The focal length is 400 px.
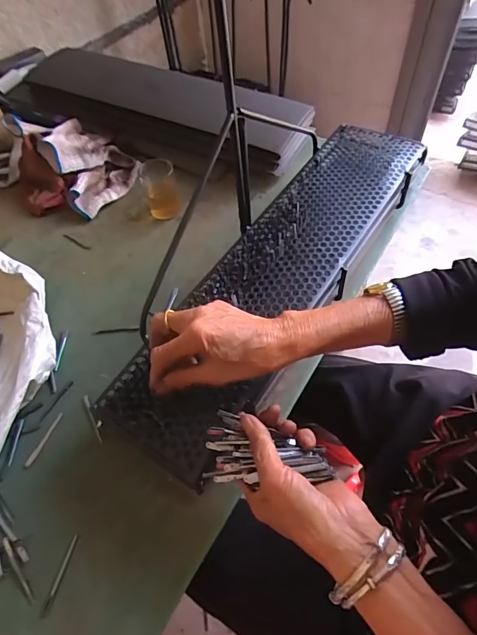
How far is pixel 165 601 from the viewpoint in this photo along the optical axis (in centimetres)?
37.7

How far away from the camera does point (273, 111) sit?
73.6 cm

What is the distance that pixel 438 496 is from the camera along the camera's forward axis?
0.356 m

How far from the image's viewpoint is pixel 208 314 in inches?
14.04

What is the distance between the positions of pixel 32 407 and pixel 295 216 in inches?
16.40

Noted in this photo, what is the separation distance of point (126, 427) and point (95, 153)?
562mm

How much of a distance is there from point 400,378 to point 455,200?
125.0 centimetres

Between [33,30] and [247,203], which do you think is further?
[33,30]

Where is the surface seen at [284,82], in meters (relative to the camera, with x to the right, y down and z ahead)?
(0.197, -1.000, 1.692)

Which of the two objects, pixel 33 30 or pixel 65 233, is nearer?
pixel 65 233

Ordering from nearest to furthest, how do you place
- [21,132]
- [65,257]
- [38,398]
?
[38,398]
[65,257]
[21,132]

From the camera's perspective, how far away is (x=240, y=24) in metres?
1.191

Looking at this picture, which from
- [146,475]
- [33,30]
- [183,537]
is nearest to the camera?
[183,537]

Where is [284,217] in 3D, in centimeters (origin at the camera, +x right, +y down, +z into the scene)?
(6.2, -13.3, 52.9)

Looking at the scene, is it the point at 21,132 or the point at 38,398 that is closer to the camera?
the point at 38,398

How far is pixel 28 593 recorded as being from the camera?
15.15 inches

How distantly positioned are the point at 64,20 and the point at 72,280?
954mm

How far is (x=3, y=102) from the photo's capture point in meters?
0.726

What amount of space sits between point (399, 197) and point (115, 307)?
1.529 ft

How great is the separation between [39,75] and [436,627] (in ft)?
3.653

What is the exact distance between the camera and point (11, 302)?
580 mm

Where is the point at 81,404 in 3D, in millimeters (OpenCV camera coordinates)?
(-195, 109, 496)

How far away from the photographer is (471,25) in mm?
1572
